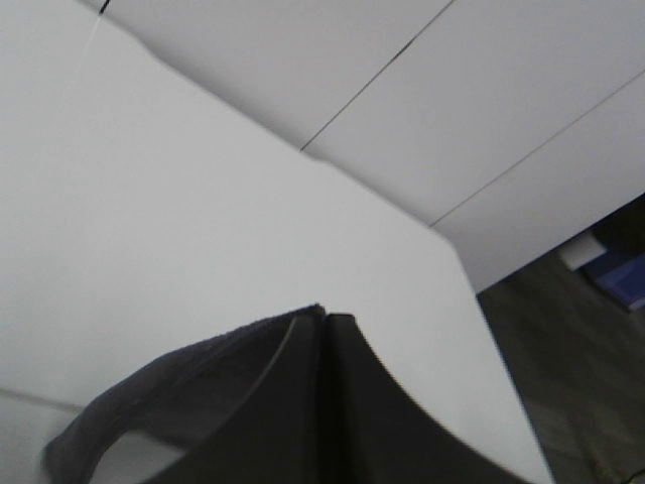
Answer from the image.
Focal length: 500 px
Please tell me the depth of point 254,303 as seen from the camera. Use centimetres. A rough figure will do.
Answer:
Approx. 57 cm
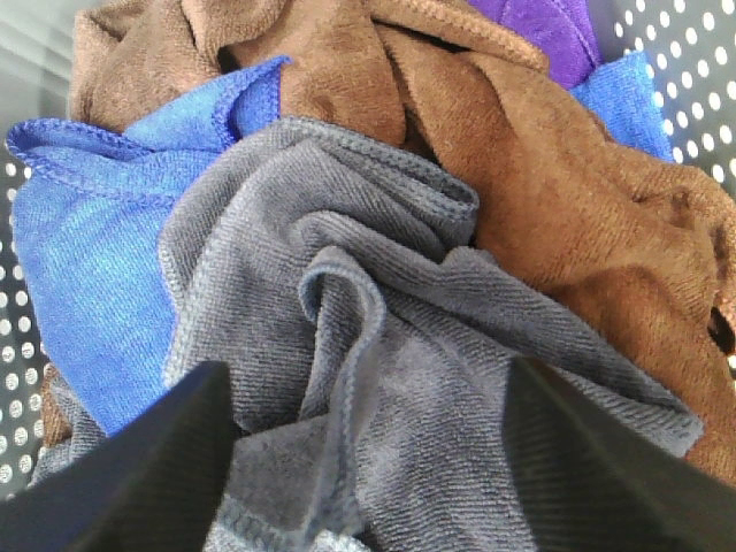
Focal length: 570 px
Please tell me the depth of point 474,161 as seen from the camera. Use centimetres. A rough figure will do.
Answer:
Approx. 18 cm
